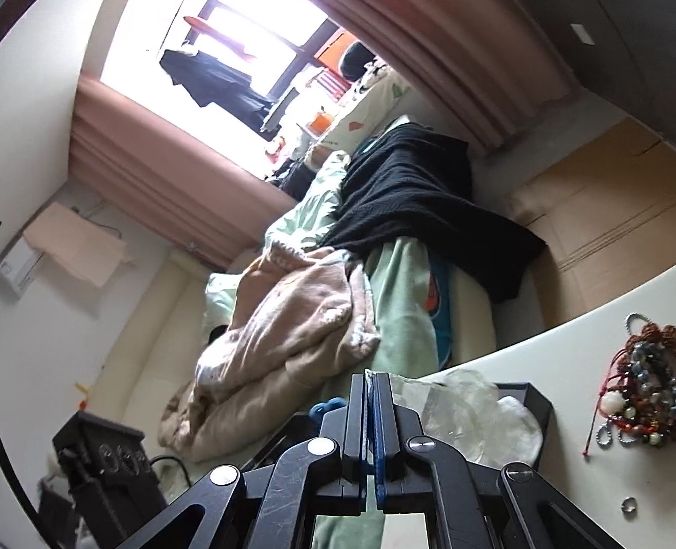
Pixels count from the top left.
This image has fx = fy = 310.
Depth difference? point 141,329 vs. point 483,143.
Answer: 2.0 feet
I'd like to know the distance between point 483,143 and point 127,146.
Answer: 6.8 feet
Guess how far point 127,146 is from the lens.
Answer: 5.2 feet
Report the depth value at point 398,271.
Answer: 1.9 feet
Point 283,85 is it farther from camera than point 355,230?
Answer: yep
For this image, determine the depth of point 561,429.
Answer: 0.6 feet
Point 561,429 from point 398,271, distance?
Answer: 1.4 feet
